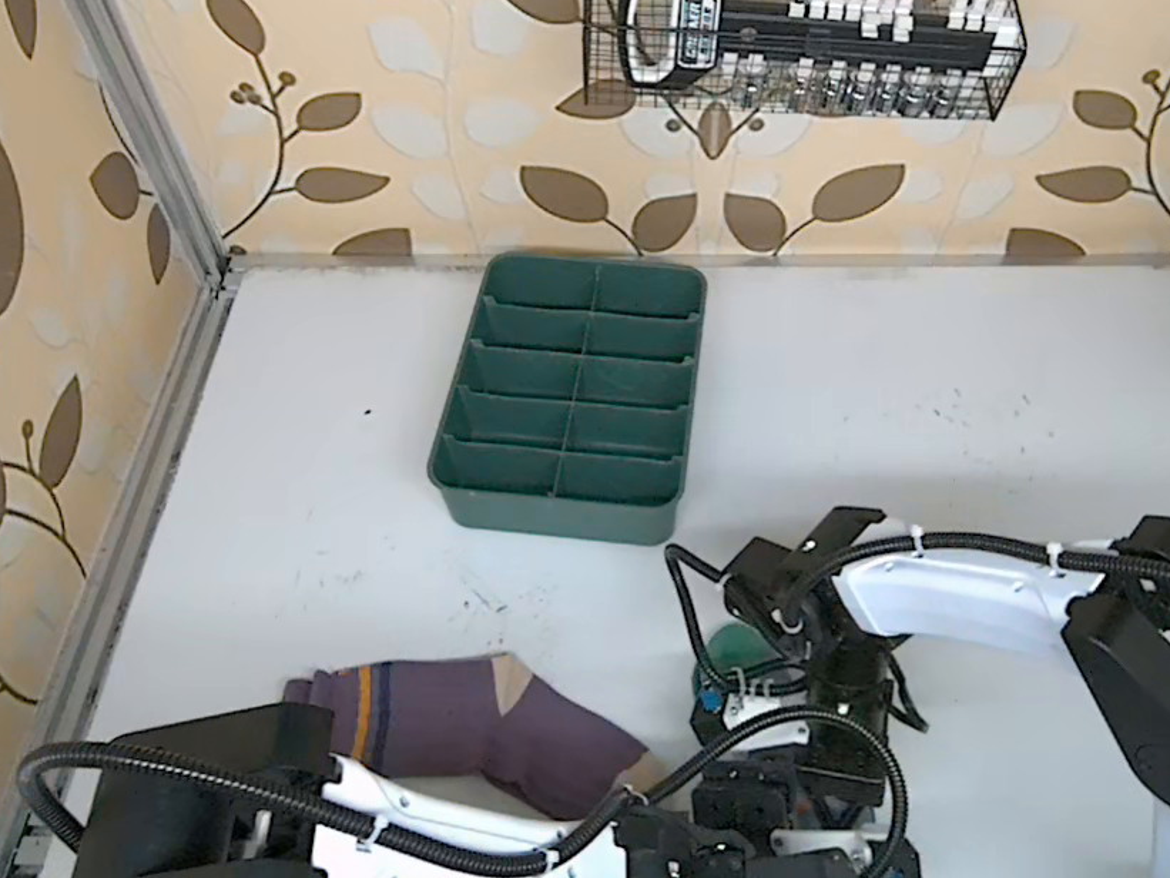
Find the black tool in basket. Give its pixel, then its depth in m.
(681, 24), 0.847 m
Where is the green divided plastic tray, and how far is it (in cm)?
(562, 419), 101.2 cm
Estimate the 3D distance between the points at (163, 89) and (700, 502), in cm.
70.1
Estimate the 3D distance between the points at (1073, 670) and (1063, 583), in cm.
5.1
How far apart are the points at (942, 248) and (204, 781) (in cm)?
103.1
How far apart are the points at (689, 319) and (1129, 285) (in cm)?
52.6
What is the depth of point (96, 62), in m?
1.021
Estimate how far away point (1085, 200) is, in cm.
118.5
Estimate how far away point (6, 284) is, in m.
0.898
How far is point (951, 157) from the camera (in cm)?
114.6
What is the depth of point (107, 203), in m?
1.055
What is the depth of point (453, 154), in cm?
114.3
